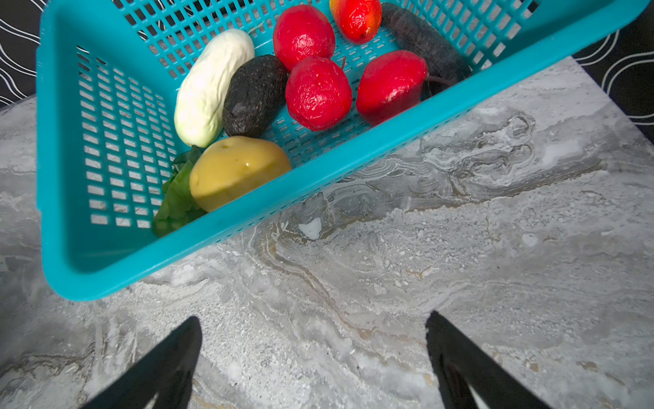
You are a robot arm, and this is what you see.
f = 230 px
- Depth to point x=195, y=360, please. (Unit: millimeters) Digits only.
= 90
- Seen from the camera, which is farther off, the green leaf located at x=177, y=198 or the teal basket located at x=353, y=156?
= green leaf
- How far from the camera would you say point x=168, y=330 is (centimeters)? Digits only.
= 20.6
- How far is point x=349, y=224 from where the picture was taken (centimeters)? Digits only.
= 20.9
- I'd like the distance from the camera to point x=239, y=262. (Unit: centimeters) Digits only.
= 21.4
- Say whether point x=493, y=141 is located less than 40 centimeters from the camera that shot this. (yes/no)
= Yes
